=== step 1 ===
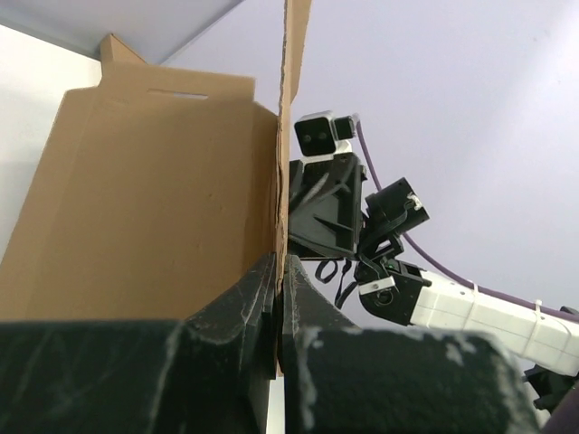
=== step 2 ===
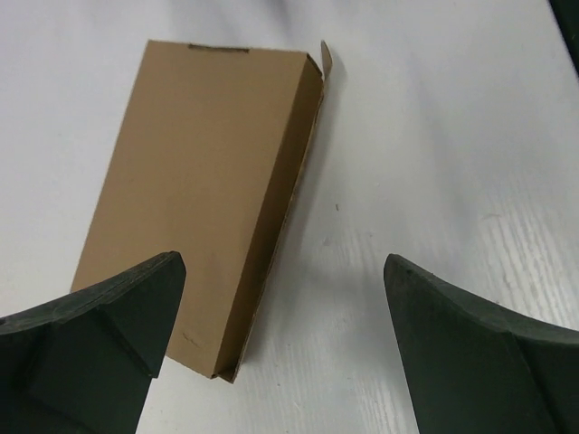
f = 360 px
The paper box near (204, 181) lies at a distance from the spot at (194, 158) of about 17 mm.
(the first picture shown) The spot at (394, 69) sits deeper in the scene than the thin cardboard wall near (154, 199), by 403 mm.
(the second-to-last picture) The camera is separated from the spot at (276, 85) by 723 mm.
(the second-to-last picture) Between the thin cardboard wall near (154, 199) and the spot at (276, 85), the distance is 537 mm.
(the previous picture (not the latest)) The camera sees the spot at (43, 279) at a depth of 231 mm.
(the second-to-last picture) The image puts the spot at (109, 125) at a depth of 276 mm.
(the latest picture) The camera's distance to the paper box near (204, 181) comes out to 220 mm.
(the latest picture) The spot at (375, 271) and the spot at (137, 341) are 141 mm apart.
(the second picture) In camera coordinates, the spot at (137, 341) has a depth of 105 mm.
